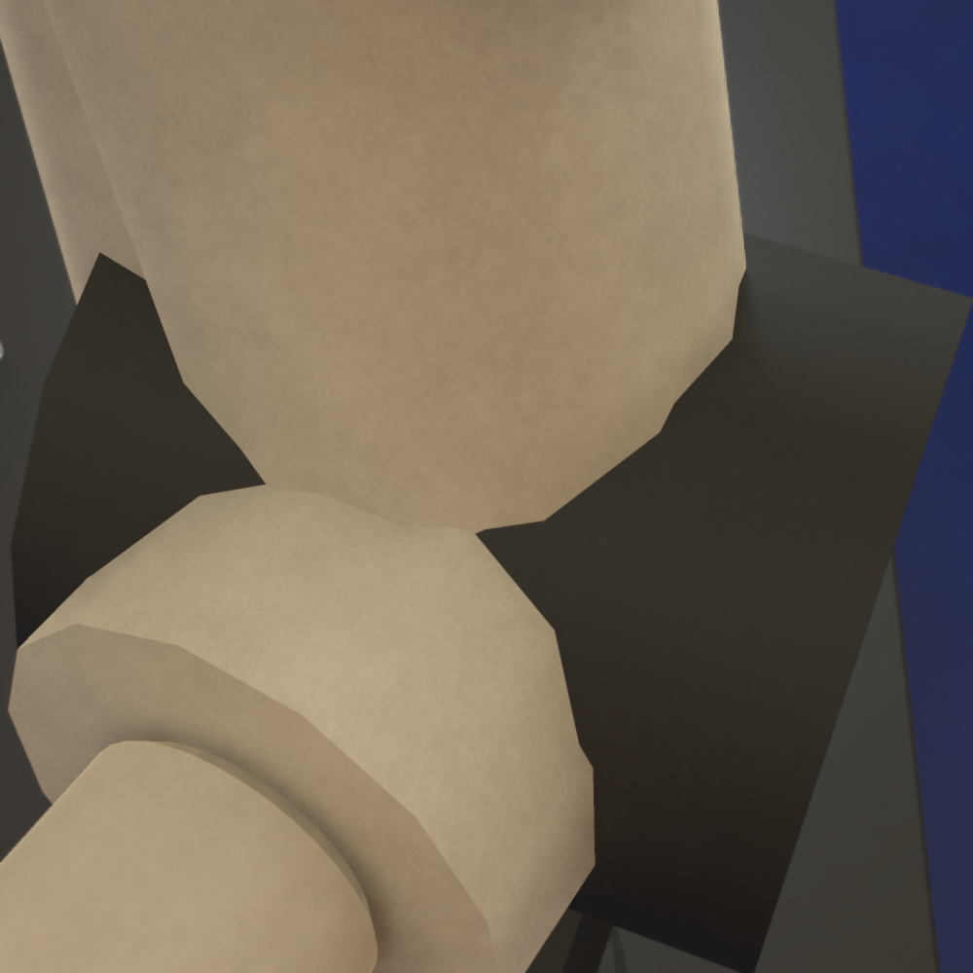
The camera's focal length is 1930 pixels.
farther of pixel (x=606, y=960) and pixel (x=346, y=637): Pixel (x=606, y=960).
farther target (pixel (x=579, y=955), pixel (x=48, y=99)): Pixel (x=579, y=955).
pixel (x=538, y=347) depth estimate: 22.8 cm.
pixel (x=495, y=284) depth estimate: 22.0 cm.
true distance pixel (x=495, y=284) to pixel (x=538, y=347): 1.2 cm.
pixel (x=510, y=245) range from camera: 21.8 cm.
